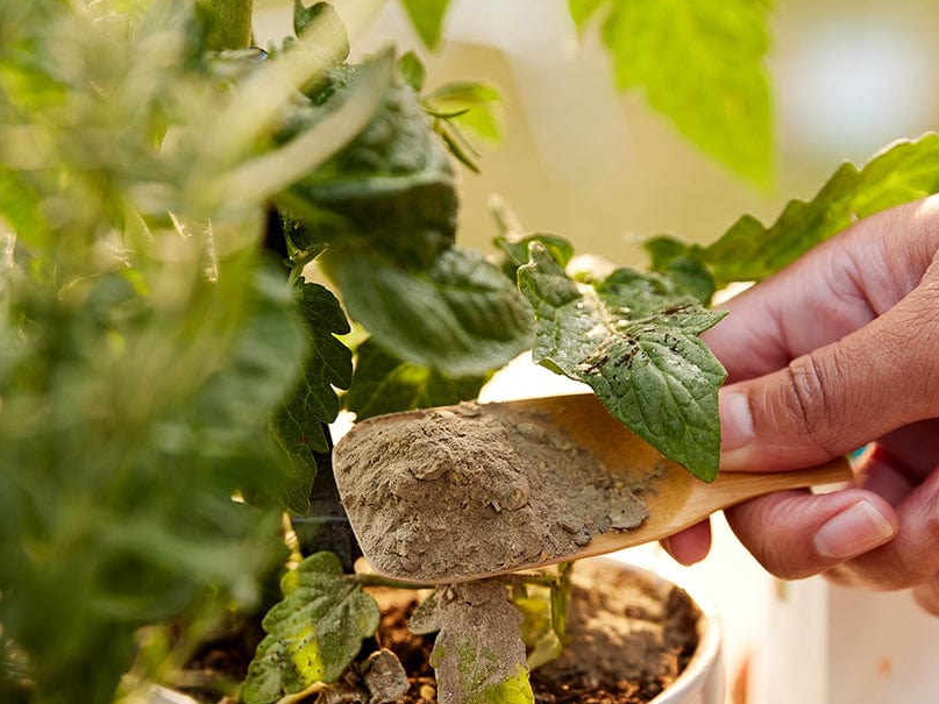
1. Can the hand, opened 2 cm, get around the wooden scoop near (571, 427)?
No
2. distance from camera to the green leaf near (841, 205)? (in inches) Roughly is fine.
19 in
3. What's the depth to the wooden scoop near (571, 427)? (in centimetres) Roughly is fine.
47 cm
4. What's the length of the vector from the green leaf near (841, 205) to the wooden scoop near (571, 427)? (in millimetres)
83 mm
